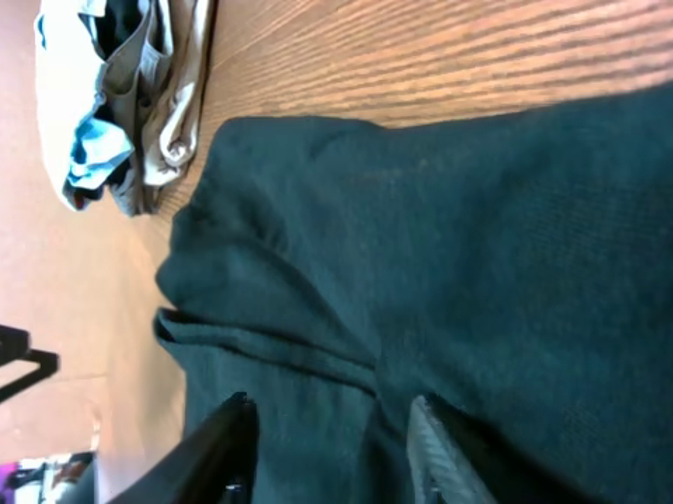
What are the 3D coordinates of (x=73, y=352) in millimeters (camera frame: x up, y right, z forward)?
(-180, -471, 806)

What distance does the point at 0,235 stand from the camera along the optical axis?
0.72 meters

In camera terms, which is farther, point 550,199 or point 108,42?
point 108,42

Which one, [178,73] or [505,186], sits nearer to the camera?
[505,186]

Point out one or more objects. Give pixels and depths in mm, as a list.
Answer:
- grey garment [175,84]: 410 mm
- table [449,44]: 138 mm
- light blue tee [100,146]: 398 mm
- black garment [519,238]: 96 mm

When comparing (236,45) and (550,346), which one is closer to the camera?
(550,346)

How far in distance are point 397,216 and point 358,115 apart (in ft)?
0.23

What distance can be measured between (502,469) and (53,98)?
1.535 ft

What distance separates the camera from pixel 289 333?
0.16m

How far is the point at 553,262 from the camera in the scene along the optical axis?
90 millimetres

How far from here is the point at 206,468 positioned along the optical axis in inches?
2.44

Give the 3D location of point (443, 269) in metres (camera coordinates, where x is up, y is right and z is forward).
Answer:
(-0.004, 0.026, 0.110)

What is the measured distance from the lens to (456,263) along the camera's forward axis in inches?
4.23

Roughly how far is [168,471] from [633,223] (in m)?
0.08

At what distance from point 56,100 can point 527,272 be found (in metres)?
0.44

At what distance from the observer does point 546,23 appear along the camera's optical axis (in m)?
0.11

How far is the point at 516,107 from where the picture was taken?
113mm

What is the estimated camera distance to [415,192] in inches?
4.70
